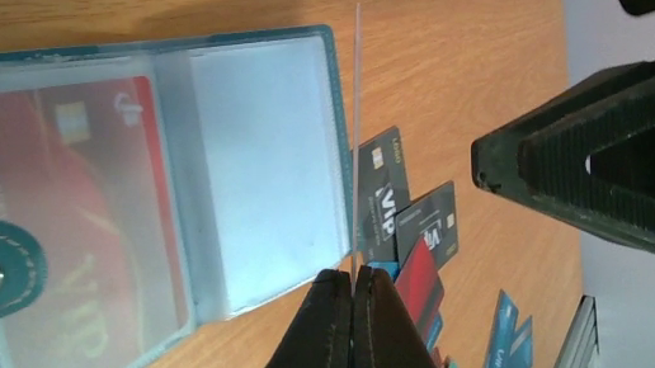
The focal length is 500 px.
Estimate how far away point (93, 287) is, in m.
0.139
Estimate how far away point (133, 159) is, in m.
0.151
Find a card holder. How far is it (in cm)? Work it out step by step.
Location: (173, 171)
Edge pixels: (137, 43), (163, 353)
Apparent size = sqrt((163 - 137)^2 + (353 - 43)^2) = 311 px
True size: about 10.1 cm
Distance from the camera = focal length * true size / apparent size = 500 * 10.1 / 311 = 16.2 cm
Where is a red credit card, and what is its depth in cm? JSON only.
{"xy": [66, 159], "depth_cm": 13.4}
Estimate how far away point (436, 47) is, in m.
0.338
